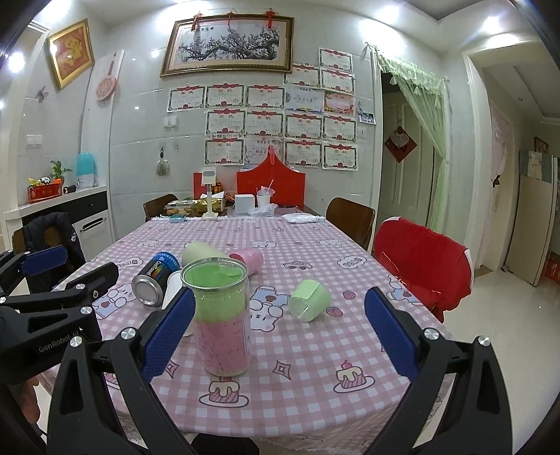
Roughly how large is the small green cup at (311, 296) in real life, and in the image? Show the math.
True span ≈ 6.9 cm
Opposite edges: (297, 319), (321, 283)
Span in pixels = √((321 - 297)² + (319 - 283)²) = 43 px
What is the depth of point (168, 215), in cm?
100.7
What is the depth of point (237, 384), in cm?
20.5
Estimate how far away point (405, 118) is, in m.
1.884
